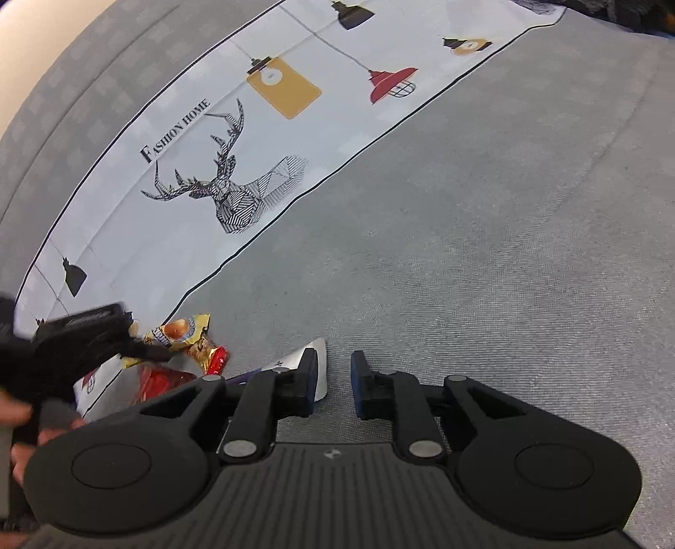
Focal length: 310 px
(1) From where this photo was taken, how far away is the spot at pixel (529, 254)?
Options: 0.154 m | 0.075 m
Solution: 0.154 m
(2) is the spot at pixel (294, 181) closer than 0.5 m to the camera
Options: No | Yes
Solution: Yes
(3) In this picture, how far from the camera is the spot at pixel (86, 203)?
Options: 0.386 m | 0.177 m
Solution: 0.386 m
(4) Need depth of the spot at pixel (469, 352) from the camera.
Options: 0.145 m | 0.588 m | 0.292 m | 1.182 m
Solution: 0.145 m
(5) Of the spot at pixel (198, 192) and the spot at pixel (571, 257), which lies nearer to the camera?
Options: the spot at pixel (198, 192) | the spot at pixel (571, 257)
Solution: the spot at pixel (571, 257)
